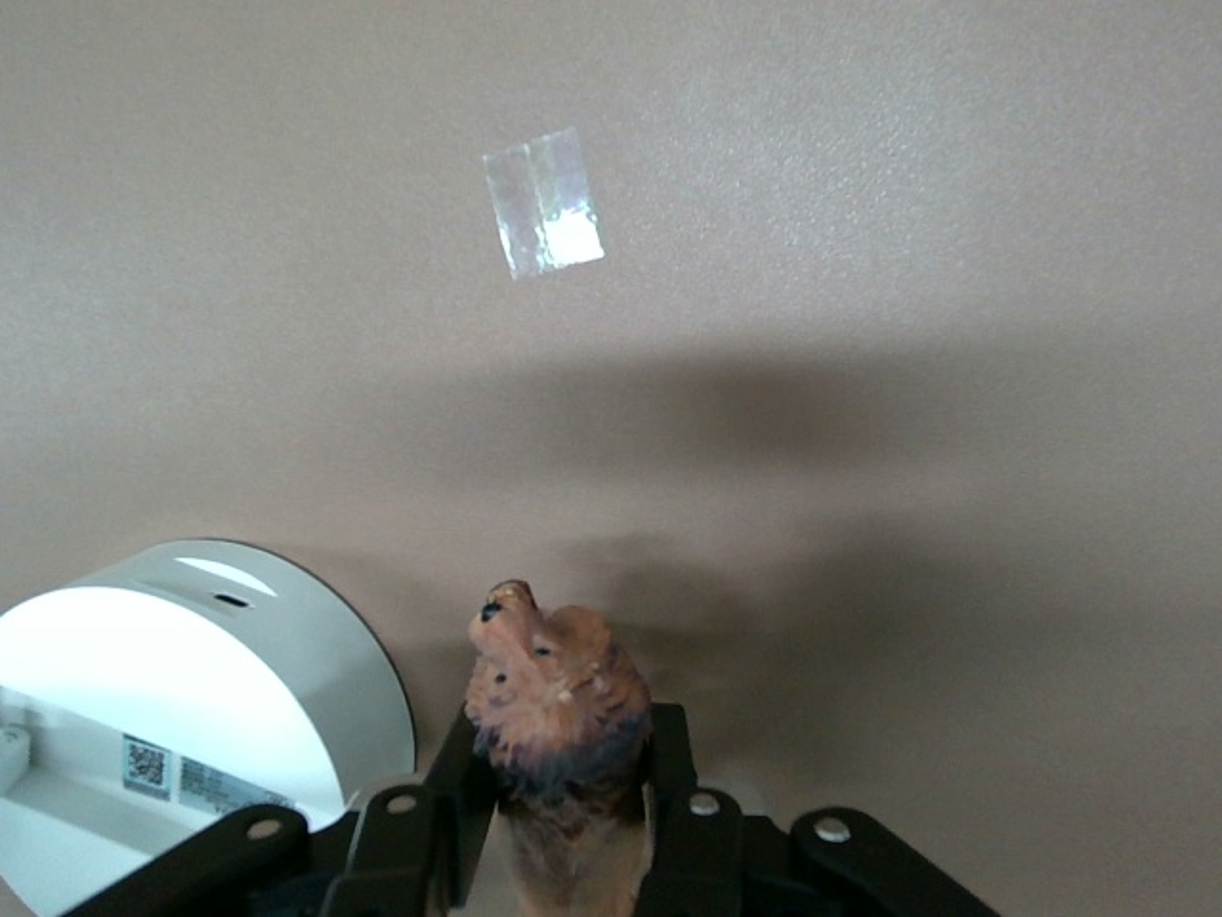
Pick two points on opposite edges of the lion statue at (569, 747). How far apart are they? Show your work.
Physical size ≈ 3.2 cm
Edges: (474, 747), (644, 747)
Apparent size = 644 − 474 = 170 px
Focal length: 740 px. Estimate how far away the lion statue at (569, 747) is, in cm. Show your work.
Depth = focal length × physical size / apparent size = 740 × 3.2 / 170 = 13.9 cm
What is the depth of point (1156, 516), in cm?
16.2
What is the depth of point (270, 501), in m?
0.202
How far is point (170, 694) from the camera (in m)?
0.180
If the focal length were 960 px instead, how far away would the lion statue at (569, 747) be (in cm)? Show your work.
Depth = focal length × physical size / apparent size = 960 × 3.2 / 170 = 18.1 cm
